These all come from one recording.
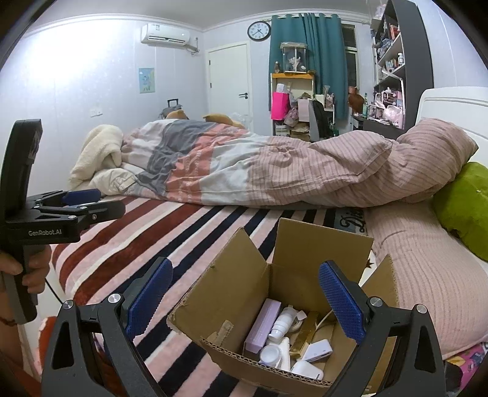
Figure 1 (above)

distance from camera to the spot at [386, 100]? Along the camera's viewing axis, the spot at [386, 100] is 1.25 m out.
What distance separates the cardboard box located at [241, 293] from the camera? The cardboard box located at [241, 293] is at a depth of 0.20 m.
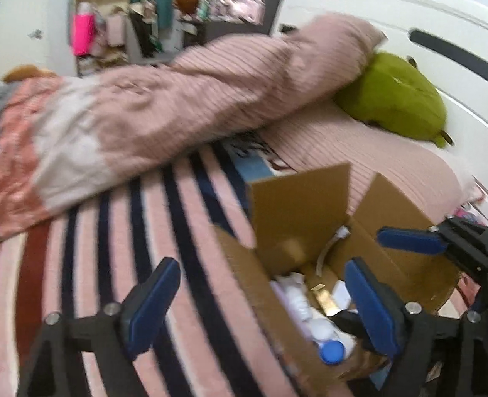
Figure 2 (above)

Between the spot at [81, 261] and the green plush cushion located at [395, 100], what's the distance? The real-world distance between the spot at [81, 261] and the green plush cushion located at [395, 100] is approximately 0.72 m.
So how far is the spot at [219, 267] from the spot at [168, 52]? In the real scene, the spot at [219, 267] and the spot at [168, 52] are separated by 2.17 m, point to point.
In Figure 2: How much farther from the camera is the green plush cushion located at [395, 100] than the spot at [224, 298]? Depth-wise, the green plush cushion located at [395, 100] exceeds the spot at [224, 298] by 0.16 m.
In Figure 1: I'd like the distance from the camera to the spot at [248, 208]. The range from the camera to the spot at [248, 208] is 0.59 m.
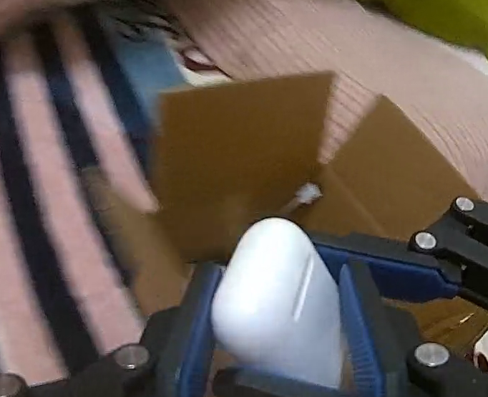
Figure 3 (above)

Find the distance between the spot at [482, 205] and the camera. The camera sees the spot at [482, 205] at a depth of 0.13 m.
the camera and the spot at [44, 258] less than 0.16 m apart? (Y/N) N
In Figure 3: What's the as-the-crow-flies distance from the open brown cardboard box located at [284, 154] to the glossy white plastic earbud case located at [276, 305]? The distance from the open brown cardboard box located at [284, 154] to the glossy white plastic earbud case located at [276, 305] is 0.19 m.
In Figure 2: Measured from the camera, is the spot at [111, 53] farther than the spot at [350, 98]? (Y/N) Y
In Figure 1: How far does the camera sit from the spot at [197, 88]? The camera sees the spot at [197, 88] at a depth of 2.76 m.
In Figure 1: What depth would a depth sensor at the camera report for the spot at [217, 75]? Measured from the camera, the spot at [217, 75] is 2.76 m away.
